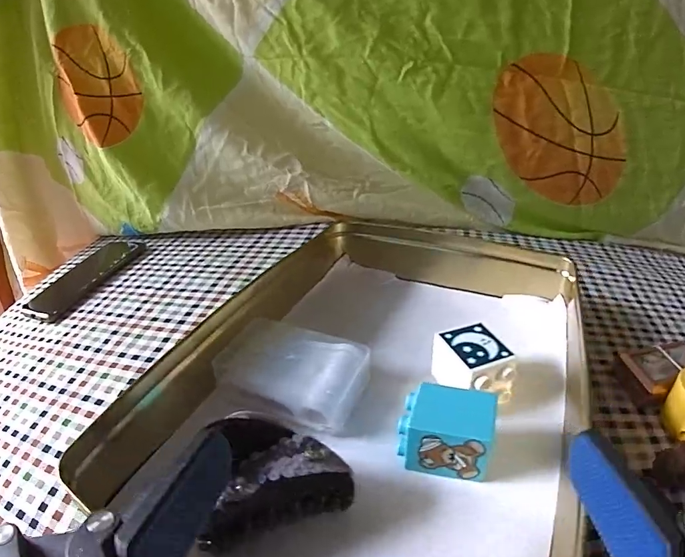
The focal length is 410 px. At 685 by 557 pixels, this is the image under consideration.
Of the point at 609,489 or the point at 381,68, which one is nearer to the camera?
the point at 609,489

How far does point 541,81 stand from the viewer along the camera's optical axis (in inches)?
12.84

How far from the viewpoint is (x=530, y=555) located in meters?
0.126

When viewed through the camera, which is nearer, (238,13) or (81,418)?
(81,418)

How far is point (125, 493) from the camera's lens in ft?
0.523

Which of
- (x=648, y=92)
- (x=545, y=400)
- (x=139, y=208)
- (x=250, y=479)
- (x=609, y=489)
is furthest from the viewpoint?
(x=139, y=208)

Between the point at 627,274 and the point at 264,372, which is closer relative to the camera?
the point at 264,372

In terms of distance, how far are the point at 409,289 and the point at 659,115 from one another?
33.3 centimetres

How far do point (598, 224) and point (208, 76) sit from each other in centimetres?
45.9

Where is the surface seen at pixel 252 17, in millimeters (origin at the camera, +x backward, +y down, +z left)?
(-341, -259, 97)

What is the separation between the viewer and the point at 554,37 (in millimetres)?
301

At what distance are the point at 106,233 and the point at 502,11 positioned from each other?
532 millimetres

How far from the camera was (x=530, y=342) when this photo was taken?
0.258 meters

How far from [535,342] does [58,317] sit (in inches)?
16.49

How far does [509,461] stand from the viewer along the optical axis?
0.569 ft

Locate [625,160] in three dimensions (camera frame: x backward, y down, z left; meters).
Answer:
(-0.344, -0.134, -0.291)

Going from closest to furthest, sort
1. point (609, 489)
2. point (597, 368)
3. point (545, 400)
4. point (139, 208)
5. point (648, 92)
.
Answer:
point (609, 489) → point (545, 400) → point (597, 368) → point (648, 92) → point (139, 208)

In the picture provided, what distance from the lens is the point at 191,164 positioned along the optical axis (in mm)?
426

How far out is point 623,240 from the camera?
15.86 inches

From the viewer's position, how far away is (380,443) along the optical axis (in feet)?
0.630

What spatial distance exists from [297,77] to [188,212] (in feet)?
0.629

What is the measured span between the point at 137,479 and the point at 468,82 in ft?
1.305

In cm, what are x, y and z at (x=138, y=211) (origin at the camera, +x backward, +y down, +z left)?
(-44.5, -8.4, 24.7)
